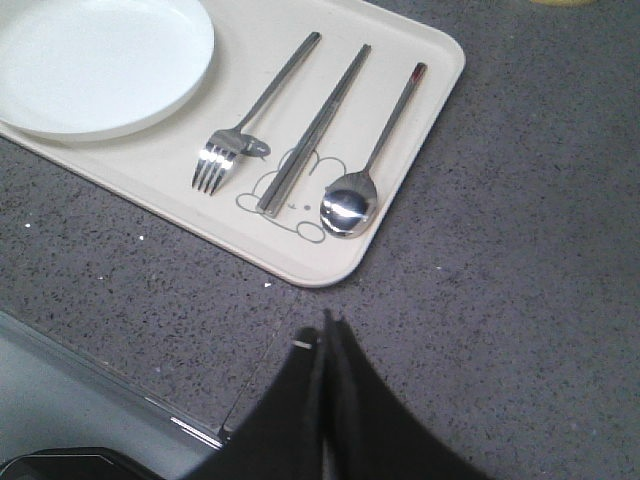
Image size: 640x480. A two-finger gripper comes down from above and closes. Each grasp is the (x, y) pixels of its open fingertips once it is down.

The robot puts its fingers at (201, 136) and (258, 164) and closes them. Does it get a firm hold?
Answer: Yes

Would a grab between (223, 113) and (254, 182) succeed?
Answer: Yes

